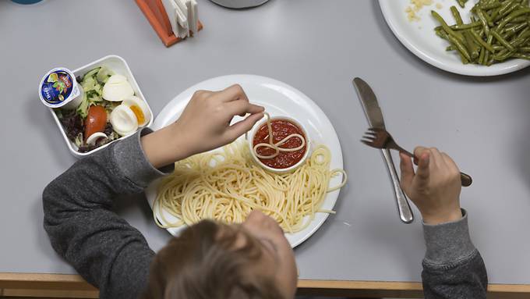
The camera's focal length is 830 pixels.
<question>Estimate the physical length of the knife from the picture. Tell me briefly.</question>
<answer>About 21.3 cm, I think.</answer>
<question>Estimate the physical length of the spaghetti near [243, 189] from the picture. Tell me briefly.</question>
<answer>About 25.0 cm, I think.</answer>
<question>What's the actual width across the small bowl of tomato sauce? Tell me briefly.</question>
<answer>Around 8.1 cm, I'd say.</answer>
